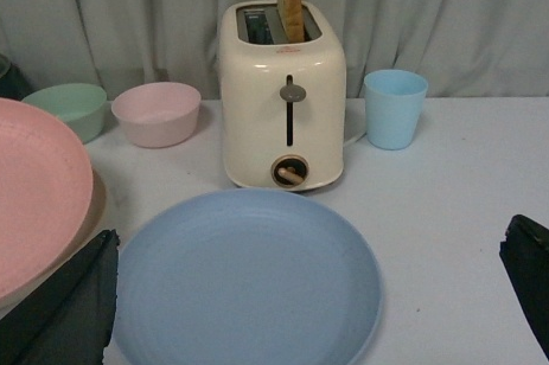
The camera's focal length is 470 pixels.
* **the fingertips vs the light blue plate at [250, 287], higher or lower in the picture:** Higher.
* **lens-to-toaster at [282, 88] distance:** 0.448 meters.
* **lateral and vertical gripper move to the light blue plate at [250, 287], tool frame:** 0.011 meters to the left, then 0.257 meters down.
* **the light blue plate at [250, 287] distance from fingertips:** 0.332 meters.
